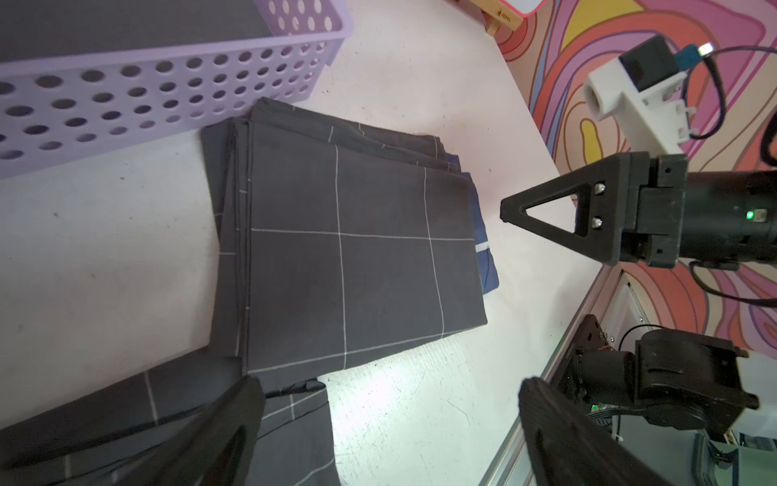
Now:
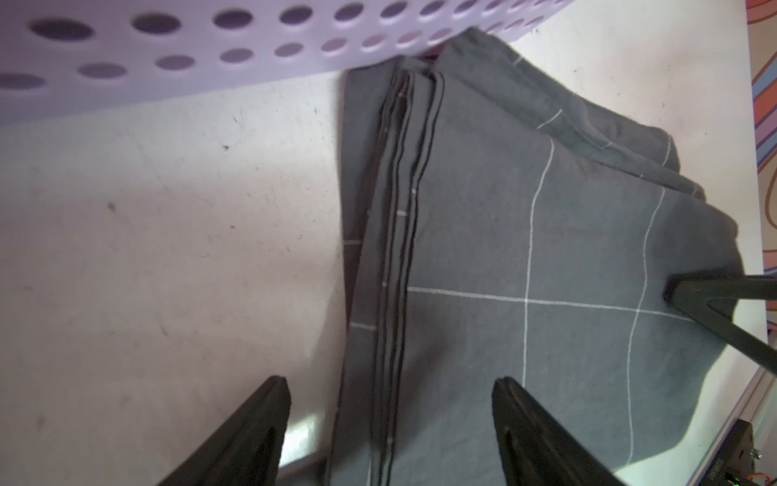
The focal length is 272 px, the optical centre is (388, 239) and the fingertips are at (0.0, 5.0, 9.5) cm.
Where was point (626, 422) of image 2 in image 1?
[437, 305]
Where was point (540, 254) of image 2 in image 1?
[345, 208]
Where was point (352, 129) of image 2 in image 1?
[210, 157]
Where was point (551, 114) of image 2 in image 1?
[326, 131]
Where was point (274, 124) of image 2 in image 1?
[152, 162]
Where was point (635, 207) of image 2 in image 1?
[409, 179]
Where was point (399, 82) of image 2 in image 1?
[232, 129]
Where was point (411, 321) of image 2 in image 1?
[255, 247]
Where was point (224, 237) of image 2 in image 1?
[125, 223]
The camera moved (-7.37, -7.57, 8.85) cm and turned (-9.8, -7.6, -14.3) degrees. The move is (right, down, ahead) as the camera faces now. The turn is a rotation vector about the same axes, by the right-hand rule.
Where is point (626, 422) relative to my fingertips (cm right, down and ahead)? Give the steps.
Same point in image 1: (437, 305)
Lens distortion: small
Corrected for the turn = (437, 305) rotated by (9.8, 7.6, 14.3) degrees = (461, 273)
Parallax in x = 461 - 626 = -165 px
Pixels from centre = 461 - 388 = 73 px
Depth = (focal length * move right - pixels from centre * move ahead) / parallax = (272 * (-7.37) - 73 * 8.85) / (-165) = (-2004.64 - 646.05) / (-165) = -2650.69 / (-165) = 16.1 cm
Right of the camera ~ 14.2 cm
Down from the camera ~ 10.2 cm
From the fingertips = (right, down, depth) - fingertips = (14.2, 10.2, 16.1) - (0.0, 5.0, 9.5) = (14.2, 5.2, 6.6) cm
Between the fingers? no
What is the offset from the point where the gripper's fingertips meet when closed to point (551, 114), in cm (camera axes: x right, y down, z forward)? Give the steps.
Same point in image 1: (326, 131)
Lens distortion: small
Corrected for the turn = (326, 131) rotated by (9.8, 7.6, 14.3) degrees = (395, 66)
Parallax in x = 395 - 551 = -156 px
Pixels from centre = 395 - 388 = 7 px
Depth = (focal length * move right - pixels from centre * move ahead) / parallax = (272 * (-7.37) - 7 * 8.85) / (-156) = (-2004.64 - 61.95) / (-156) = -2066.59 / (-156) = 13.2 cm
Right of the camera ~ 7.9 cm
Down from the camera ~ -5.7 cm
From the fingertips = (right, down, depth) - fingertips = (7.9, -5.7, 13.2) - (0.0, 5.0, 9.5) = (7.9, -10.7, 3.7) cm
Between the fingers? no
